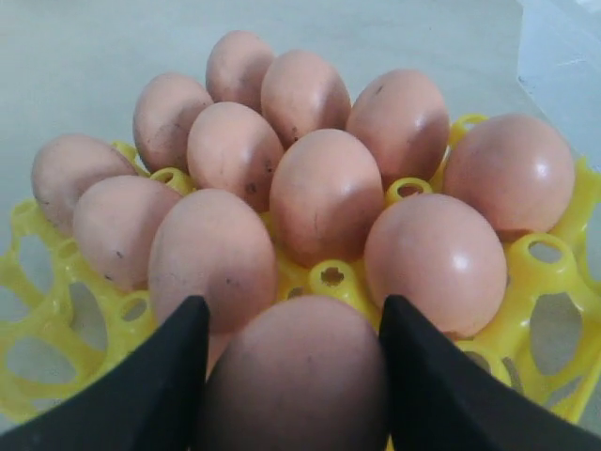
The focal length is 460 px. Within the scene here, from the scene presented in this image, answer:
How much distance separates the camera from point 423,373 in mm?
88

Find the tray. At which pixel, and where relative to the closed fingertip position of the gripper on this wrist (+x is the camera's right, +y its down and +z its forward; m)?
(315,272), offset (0.006, -0.009, 0.034)

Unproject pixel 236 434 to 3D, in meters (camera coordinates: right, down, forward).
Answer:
(-0.012, 0.043, 0.088)

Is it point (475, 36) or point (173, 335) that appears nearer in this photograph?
point (173, 335)

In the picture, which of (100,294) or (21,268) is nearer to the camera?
(100,294)

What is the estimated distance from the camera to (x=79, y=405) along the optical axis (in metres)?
0.070

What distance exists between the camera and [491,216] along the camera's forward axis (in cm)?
15.9

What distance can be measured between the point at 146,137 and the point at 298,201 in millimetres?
97

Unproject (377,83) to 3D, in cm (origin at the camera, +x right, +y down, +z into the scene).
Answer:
(3.1, -4.9, 18.5)

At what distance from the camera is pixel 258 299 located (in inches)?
5.66

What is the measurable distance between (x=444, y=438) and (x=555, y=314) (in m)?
0.128

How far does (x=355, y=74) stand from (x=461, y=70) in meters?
0.072

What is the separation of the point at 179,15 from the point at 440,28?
262 millimetres

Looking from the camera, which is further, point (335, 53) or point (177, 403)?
point (335, 53)

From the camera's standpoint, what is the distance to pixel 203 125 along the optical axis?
0.621ft

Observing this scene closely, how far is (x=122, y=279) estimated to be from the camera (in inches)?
6.54

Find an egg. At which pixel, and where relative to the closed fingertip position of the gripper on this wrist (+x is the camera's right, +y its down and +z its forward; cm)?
(296, 390), offset (0.0, 0.4, -3.1)

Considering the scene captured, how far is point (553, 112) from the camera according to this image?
26.4cm

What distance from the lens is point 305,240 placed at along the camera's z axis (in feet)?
0.527
